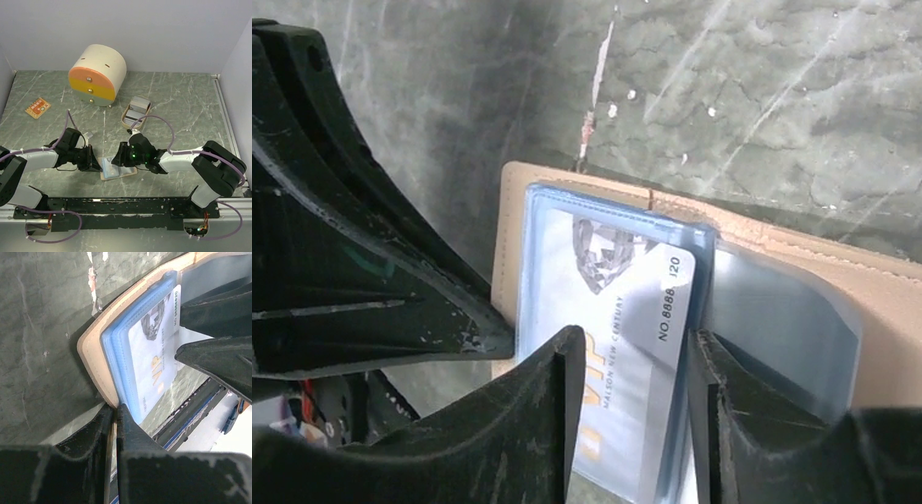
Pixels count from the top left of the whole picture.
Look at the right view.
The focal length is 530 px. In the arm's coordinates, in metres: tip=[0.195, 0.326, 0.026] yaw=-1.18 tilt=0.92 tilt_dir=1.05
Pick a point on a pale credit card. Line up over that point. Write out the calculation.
Pale credit card: pixel (617, 295)
Where the gripper would land: (644, 337)
Error right in the image ≈ -0.010 m
Error up in the image ≈ 0.010 m
Image right, in the arm's axes = (cos(yaw), sin(yaw)) = (cos(-1.18), sin(-1.18)) = (0.381, -0.925)
Image up, in the arm's axes = (-sin(yaw), cos(yaw)) = (0.925, 0.381)
Move = error right * image right + error up * image up = -0.010 * (0.381, -0.925) + 0.010 * (0.925, 0.381) = (0.005, 0.013) m
New position = tip + move = (0.195, 0.326) + (0.005, 0.013) = (0.200, 0.339) m
Length of the move = sqrt(0.005^2 + 0.013^2) = 0.014 m
Lined up before moving (within 0.02 m)? 0.014 < 0.02, so yes
